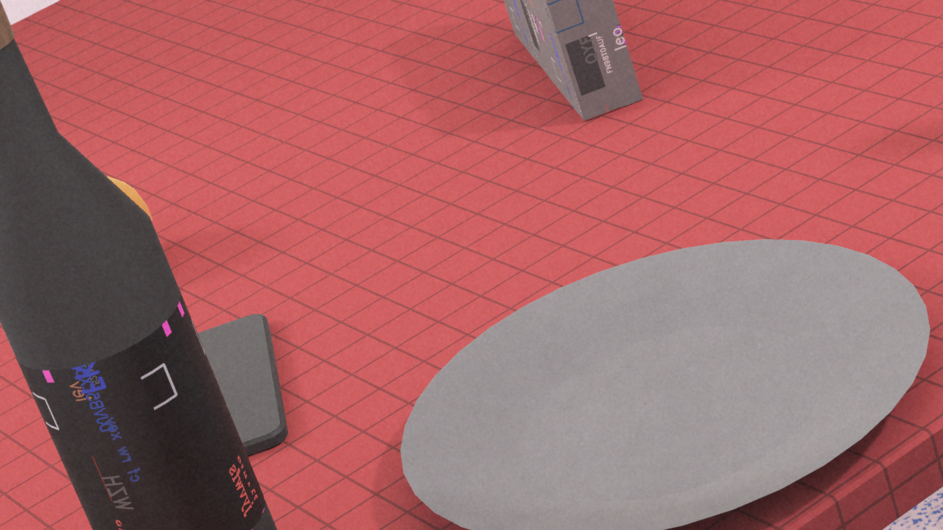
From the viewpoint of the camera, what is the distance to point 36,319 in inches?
41.73

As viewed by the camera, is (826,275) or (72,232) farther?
(826,275)

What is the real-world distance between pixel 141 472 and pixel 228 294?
1.208ft

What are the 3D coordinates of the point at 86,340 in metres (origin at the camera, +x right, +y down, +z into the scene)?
(-0.161, 0.032, 1.062)

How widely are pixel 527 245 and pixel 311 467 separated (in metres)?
0.211

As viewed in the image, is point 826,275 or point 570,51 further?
point 570,51

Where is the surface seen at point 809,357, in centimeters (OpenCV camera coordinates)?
(15.7, 4.3, 118.4)

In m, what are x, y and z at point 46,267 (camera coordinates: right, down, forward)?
(-0.176, 0.001, 1.051)

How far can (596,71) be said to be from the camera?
4.919ft

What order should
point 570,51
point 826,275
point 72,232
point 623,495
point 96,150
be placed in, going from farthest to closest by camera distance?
1. point 96,150
2. point 570,51
3. point 826,275
4. point 623,495
5. point 72,232

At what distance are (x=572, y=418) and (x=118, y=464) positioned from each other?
229 mm

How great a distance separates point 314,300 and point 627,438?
0.294 metres

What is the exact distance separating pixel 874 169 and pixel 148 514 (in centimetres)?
45.6

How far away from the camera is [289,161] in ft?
5.241

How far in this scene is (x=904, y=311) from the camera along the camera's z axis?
116.5 cm

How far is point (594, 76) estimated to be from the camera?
1500 mm

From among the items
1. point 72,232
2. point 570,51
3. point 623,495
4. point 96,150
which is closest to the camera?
point 72,232

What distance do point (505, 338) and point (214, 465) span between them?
0.208 metres

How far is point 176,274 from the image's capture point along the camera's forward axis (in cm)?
149.8

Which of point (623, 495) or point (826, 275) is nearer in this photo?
point (623, 495)

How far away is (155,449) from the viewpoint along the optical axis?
1.088m

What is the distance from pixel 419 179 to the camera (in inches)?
59.47

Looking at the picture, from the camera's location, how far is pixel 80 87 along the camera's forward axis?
72.50 inches
